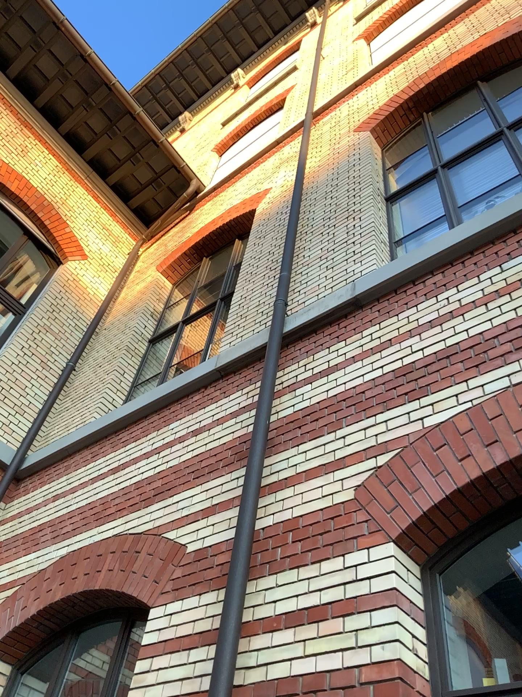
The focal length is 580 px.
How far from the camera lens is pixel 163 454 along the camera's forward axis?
4391 millimetres

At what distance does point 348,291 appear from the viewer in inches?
160

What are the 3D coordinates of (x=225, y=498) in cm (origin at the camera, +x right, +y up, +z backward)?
(-21, -95, -351)

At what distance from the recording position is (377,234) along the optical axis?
473 cm

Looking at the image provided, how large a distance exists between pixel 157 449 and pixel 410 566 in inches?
97.9

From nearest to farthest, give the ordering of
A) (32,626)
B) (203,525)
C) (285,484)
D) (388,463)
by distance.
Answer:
1. (388,463)
2. (285,484)
3. (203,525)
4. (32,626)

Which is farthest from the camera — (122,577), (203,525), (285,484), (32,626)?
(32,626)

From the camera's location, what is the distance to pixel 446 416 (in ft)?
9.30

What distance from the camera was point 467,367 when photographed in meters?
2.96

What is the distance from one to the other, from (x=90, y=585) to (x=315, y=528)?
6.13 feet

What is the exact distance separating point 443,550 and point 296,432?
3.62ft

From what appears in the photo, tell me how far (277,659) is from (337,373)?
1.69m

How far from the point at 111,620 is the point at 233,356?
2.11 m

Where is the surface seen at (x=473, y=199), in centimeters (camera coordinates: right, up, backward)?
(179, 120, -484)

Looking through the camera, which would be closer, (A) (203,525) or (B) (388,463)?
(B) (388,463)

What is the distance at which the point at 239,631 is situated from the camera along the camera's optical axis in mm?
2633

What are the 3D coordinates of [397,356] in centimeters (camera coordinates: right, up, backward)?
(81, -9, -339)

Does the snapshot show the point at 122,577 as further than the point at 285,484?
Yes

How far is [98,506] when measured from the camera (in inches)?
178

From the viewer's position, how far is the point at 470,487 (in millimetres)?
2537

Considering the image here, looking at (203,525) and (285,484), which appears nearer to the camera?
(285,484)

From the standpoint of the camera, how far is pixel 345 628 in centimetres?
239

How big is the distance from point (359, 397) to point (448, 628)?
1248mm
